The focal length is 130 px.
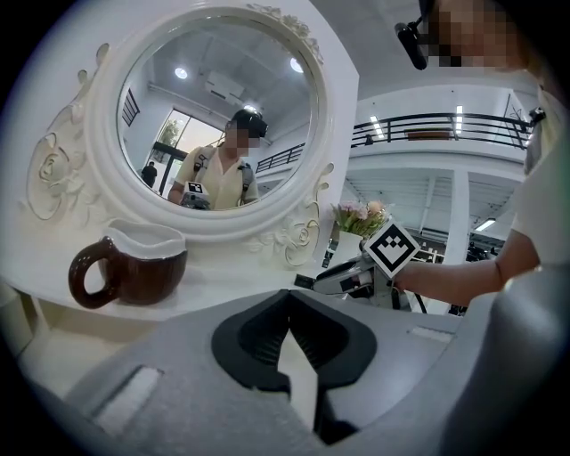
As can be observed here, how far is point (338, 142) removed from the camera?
0.434 metres

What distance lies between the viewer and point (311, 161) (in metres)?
0.316

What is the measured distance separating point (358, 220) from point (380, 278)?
23.7 cm

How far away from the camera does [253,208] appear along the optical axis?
9.55 inches

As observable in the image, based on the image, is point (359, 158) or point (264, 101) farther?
point (264, 101)

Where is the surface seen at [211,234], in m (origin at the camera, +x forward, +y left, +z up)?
(0.201, 0.123, -0.014)

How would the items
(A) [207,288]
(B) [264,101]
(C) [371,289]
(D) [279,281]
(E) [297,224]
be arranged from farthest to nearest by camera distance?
(B) [264,101] → (E) [297,224] → (D) [279,281] → (C) [371,289] → (A) [207,288]

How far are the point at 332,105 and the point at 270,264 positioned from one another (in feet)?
1.638

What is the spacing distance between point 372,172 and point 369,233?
2.559m

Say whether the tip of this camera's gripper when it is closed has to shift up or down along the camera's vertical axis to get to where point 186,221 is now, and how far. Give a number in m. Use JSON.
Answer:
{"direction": "up", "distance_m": 0.060}

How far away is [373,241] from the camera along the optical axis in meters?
0.179

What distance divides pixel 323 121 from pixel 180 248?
0.440m

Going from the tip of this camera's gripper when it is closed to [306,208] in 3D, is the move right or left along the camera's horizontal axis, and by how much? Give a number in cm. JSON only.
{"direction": "right", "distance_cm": 4.0}

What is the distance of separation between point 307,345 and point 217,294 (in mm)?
137

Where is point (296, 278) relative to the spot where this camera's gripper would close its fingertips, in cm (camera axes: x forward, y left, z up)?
(15.5, -0.9, -5.5)

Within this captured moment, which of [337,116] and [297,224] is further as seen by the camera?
[337,116]

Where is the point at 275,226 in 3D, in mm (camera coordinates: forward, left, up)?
(295, 27, -2)

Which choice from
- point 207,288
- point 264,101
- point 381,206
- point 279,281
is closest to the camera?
point 207,288

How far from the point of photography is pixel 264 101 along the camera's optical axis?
317.8cm

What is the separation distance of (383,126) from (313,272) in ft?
11.335

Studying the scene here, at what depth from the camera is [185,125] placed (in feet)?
9.871

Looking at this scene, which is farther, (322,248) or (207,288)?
(322,248)

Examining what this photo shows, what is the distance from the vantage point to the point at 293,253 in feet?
1.099

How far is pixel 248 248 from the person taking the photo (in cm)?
26.4

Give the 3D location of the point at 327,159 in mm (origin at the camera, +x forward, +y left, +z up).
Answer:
(341, -109, 182)

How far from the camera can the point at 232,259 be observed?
246 millimetres

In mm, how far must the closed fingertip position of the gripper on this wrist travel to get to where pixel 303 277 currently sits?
168
